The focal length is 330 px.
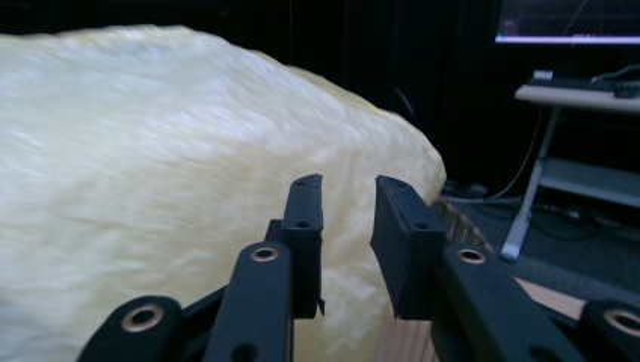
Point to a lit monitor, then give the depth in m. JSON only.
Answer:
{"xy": [566, 23], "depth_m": 1.336}

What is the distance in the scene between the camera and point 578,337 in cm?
6.2

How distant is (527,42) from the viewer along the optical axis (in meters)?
1.432

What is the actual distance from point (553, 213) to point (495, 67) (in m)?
0.862

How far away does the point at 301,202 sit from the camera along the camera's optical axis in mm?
94

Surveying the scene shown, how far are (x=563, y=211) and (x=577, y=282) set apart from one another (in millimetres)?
580

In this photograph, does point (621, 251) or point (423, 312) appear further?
point (621, 251)

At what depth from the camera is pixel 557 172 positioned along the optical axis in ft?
5.146

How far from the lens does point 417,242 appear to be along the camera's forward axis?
0.078m

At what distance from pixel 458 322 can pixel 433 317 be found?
0.037 ft

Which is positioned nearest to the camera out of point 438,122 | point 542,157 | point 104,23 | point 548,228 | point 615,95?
point 104,23

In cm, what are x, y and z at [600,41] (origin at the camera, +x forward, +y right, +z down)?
(129.9, 111.9, -55.7)

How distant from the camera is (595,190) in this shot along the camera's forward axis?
1507 millimetres

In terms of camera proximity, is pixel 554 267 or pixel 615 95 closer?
pixel 615 95

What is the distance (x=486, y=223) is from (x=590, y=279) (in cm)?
48.3

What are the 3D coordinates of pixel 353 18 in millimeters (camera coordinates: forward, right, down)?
(1355, 144, -674)

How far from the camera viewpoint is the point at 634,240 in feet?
5.141

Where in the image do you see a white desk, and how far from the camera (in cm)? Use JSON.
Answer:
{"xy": [581, 98], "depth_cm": 115.4}

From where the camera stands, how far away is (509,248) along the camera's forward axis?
4.890 feet
